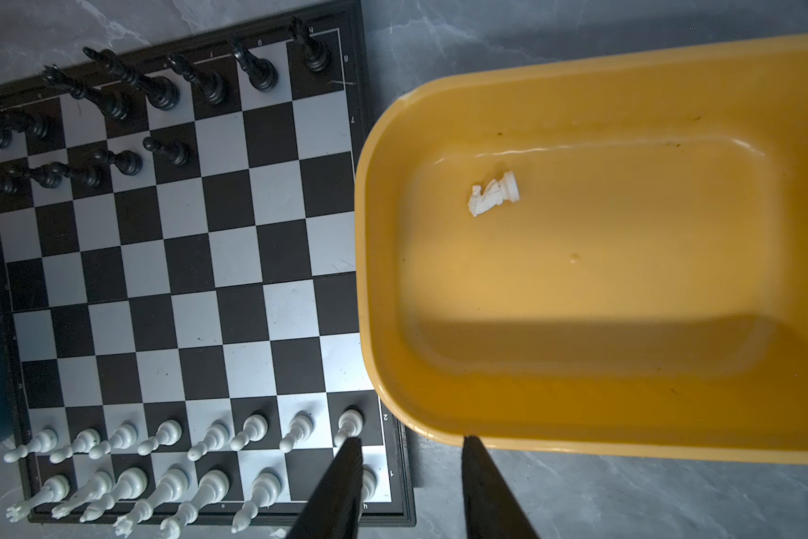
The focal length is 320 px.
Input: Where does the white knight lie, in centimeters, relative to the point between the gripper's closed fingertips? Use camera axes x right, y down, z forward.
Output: [5.1, -9.7, 10.0]
